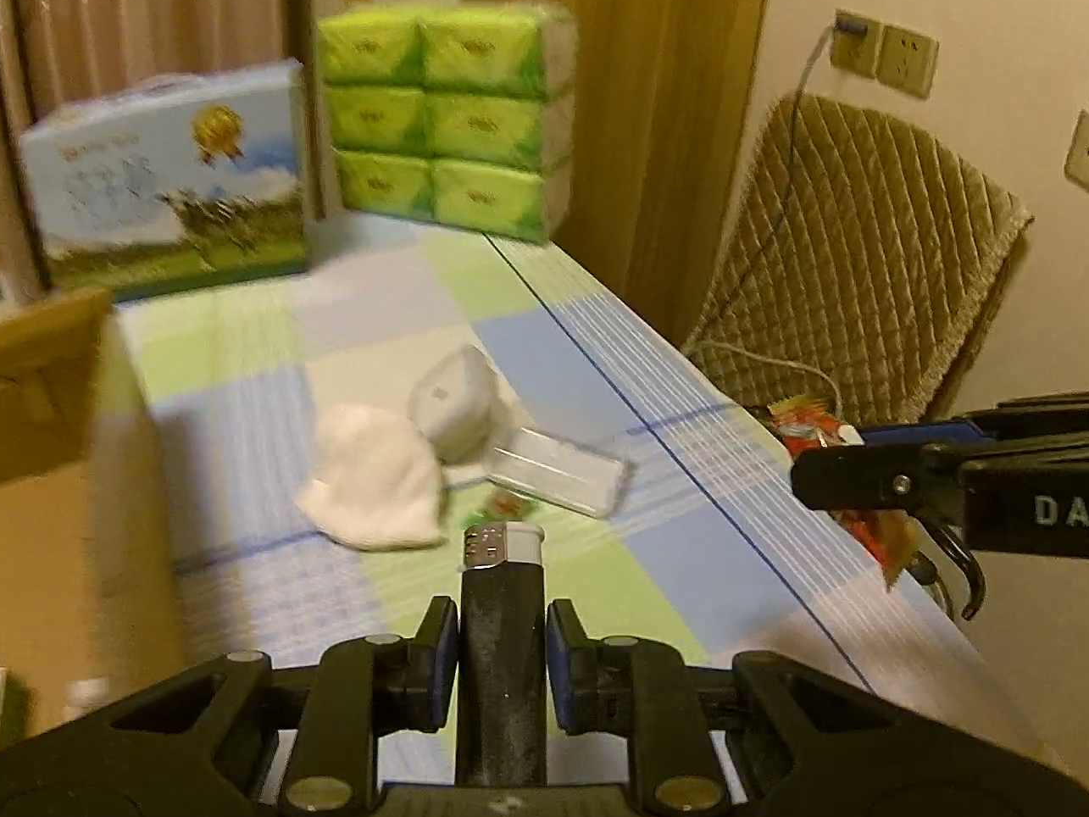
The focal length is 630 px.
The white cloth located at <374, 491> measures 7.8 cm across.
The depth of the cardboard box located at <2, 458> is 35.7 cm.
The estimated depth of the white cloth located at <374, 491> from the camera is 36.5 cm.
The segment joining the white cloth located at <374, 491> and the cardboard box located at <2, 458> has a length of 29.4 cm.
